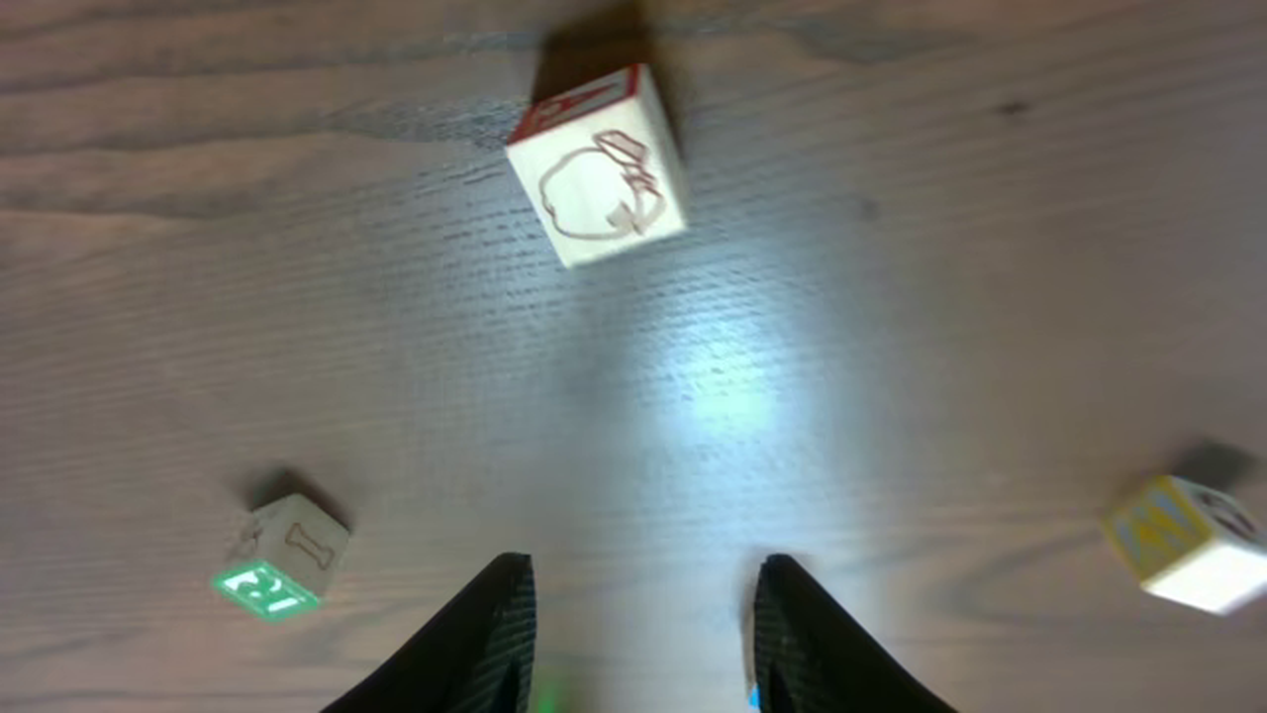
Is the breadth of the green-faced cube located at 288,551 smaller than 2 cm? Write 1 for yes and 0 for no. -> 0
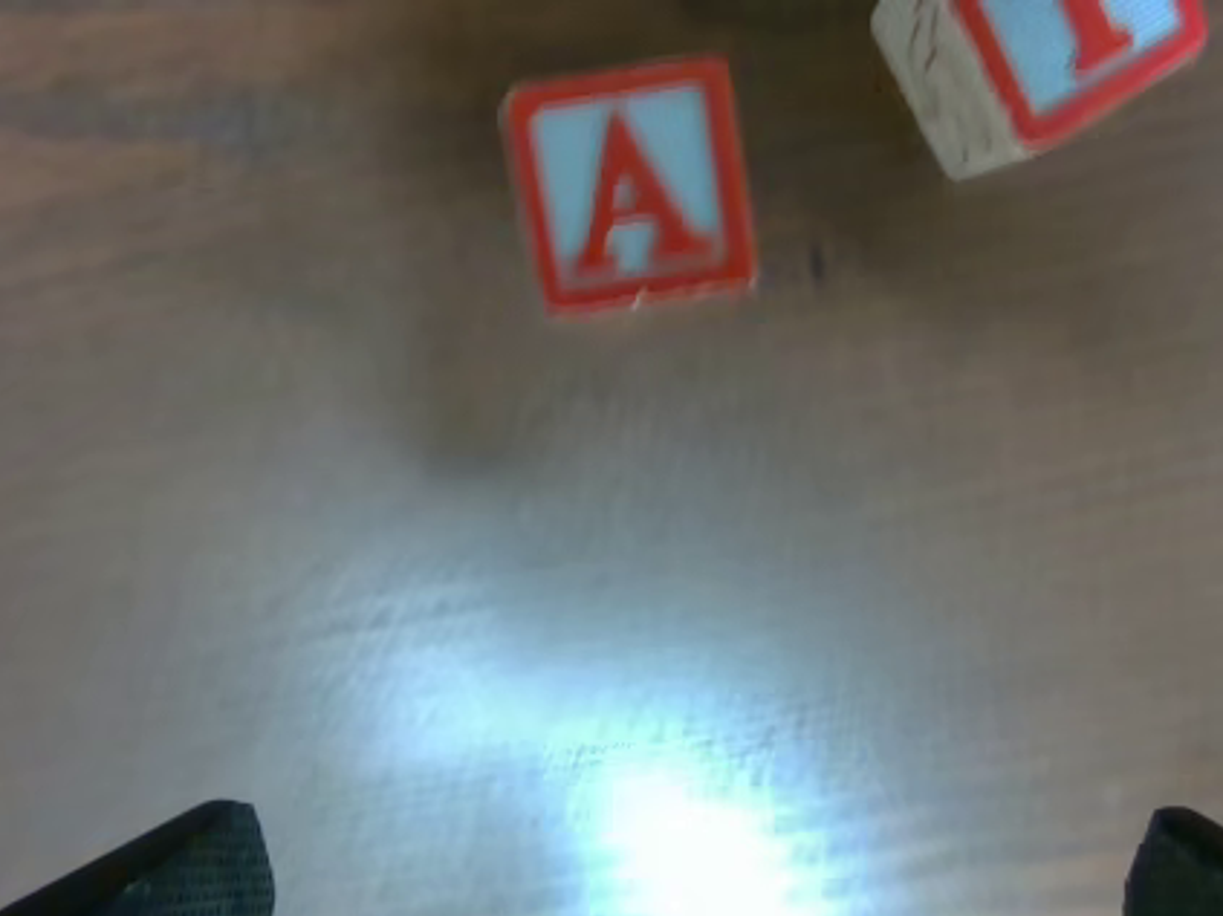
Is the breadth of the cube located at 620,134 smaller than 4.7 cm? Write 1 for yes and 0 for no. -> 1
